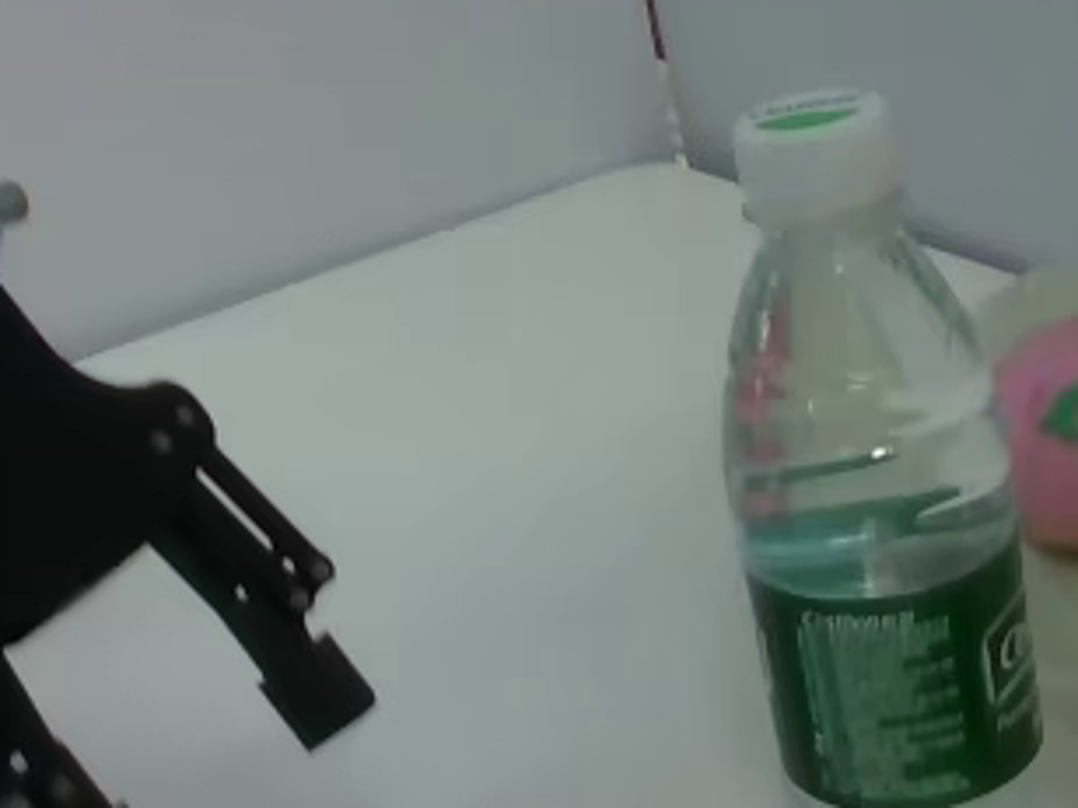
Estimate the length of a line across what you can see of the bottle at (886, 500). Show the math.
True size ≈ 5.6 cm
Edge pixels: (737, 522), (1007, 483)
Size in pixels = sqrt((1007 - 737)^2 + (522 - 483)^2) = 273 px
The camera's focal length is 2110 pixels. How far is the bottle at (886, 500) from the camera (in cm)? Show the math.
Distance from the camera = focal length * true size / size in pixels = 2110 * 5.6 / 273 = 43.3 cm
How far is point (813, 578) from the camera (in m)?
0.441
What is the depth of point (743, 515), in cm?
45.3
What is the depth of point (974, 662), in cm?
44.4
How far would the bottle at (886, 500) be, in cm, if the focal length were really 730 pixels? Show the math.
Distance from the camera = focal length * true size / size in pixels = 730 * 5.6 / 273 = 15.0 cm
